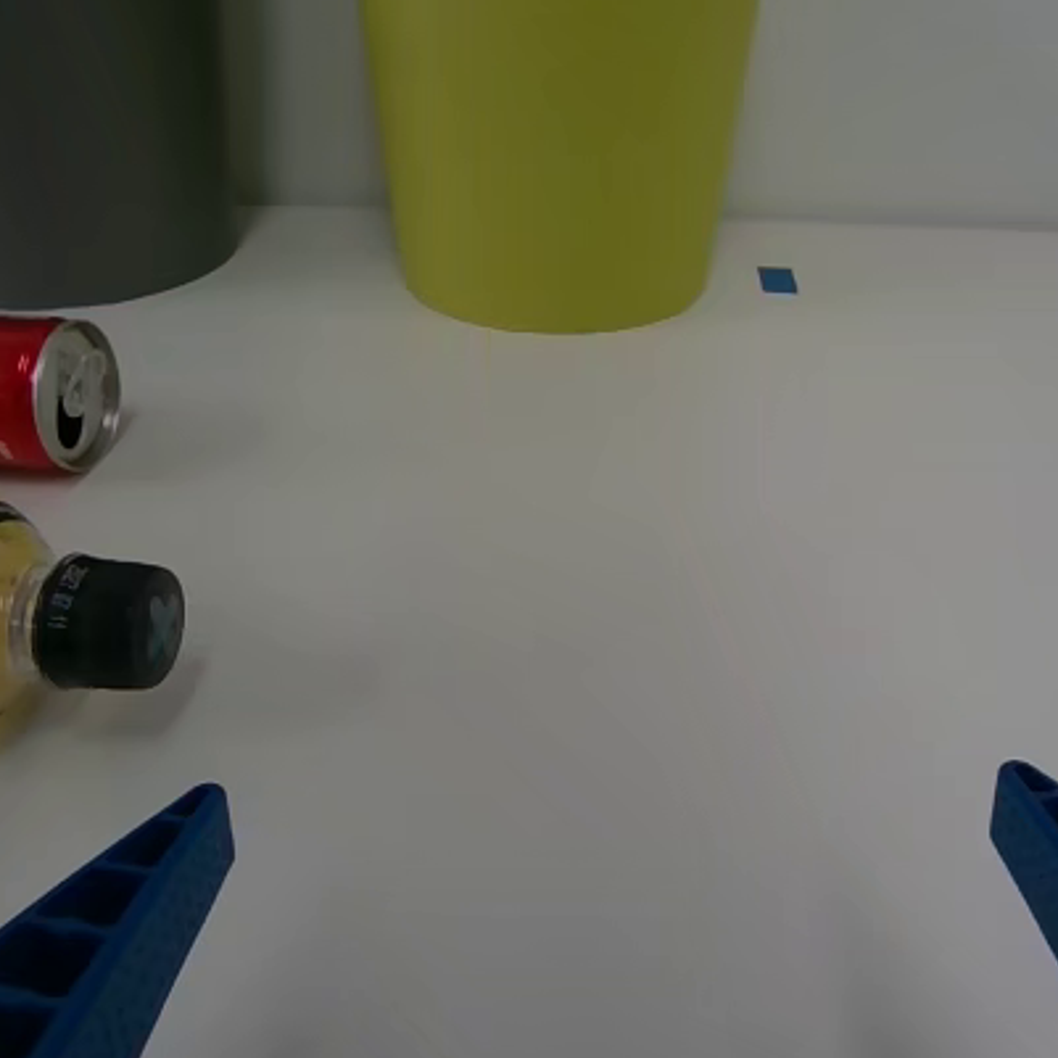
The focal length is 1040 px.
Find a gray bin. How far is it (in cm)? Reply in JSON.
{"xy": [98, 1], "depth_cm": 42.6}
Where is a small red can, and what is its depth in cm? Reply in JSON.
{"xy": [46, 394], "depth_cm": 33.6}
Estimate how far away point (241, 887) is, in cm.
22.5
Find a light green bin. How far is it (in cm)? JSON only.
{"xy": [550, 27], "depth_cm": 40.0}
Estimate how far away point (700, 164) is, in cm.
46.5
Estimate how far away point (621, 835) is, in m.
0.242
